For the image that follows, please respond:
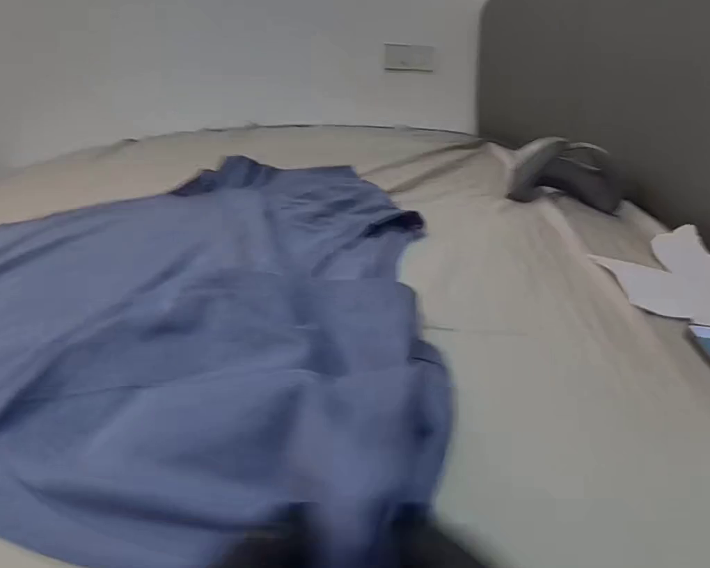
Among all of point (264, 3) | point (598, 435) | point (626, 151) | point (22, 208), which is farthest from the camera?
point (264, 3)

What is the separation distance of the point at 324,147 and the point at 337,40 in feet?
2.503

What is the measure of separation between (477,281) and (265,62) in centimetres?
132.4

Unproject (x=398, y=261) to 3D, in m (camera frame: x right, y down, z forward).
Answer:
(0.030, -0.016, 0.277)

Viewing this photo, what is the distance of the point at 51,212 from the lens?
0.501 meters

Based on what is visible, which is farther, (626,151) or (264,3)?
(264,3)

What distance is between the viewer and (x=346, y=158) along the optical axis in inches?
24.59

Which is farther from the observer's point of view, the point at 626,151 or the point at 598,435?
the point at 626,151

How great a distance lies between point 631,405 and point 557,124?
72.6cm

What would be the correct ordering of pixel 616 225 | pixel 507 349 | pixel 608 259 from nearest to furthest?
pixel 507 349 < pixel 608 259 < pixel 616 225

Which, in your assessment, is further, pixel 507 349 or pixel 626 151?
pixel 626 151

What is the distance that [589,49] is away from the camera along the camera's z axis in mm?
541

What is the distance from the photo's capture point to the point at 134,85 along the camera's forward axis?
125.0 cm

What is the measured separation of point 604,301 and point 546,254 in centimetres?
7.0

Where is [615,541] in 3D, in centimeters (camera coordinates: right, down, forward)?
(9.1, 8.5, 9.6)

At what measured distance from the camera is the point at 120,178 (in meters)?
0.635

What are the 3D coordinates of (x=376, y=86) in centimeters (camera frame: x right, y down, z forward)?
(7.3, -69.6, 129.3)

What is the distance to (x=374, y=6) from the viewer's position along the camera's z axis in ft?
3.787

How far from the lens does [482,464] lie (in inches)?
5.18

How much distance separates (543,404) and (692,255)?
297 mm

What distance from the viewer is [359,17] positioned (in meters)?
1.176

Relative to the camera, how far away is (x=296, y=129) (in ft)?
3.376

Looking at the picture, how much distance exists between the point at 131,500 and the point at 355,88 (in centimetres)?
141.4
